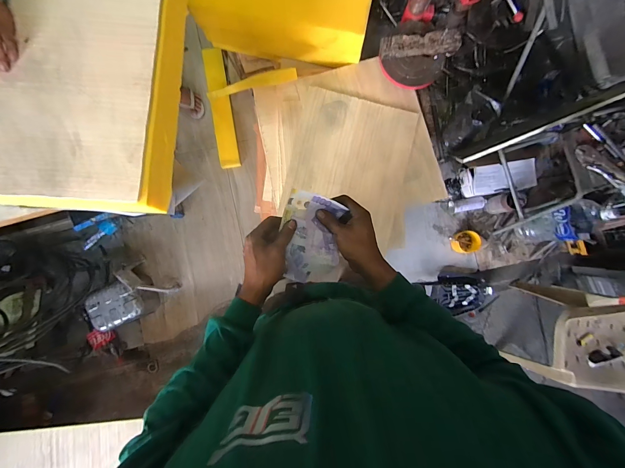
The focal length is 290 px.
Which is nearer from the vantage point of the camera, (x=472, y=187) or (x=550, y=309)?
(x=472, y=187)

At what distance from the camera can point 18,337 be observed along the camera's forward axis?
3.890 ft

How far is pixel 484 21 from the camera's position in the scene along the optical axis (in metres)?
1.707

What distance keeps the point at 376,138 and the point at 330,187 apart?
0.279 m

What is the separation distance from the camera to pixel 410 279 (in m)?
1.581

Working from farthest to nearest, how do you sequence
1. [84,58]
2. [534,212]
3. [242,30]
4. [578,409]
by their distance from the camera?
1. [534,212]
2. [242,30]
3. [84,58]
4. [578,409]

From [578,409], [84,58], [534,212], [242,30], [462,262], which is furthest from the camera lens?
[462,262]

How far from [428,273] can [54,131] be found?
5.306 ft

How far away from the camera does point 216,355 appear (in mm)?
396

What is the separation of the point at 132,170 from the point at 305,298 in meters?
0.506

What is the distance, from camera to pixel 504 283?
167.1 centimetres

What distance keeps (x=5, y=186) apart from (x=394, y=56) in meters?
1.264

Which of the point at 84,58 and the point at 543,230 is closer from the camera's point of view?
the point at 84,58

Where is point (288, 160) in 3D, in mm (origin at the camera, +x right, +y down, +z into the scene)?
(-97, -296, 1163)

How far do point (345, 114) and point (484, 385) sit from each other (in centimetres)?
108.9

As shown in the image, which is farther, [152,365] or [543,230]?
[152,365]

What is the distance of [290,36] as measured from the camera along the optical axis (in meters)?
1.148

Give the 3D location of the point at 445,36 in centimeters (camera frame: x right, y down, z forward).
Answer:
(50.6, -75.2, 109.3)

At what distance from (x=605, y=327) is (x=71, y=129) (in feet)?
7.046

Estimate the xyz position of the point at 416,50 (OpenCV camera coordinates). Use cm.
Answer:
(40.7, -71.5, 111.9)

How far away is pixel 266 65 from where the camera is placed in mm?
1392

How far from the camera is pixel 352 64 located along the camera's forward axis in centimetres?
117.2

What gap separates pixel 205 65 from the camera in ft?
5.222
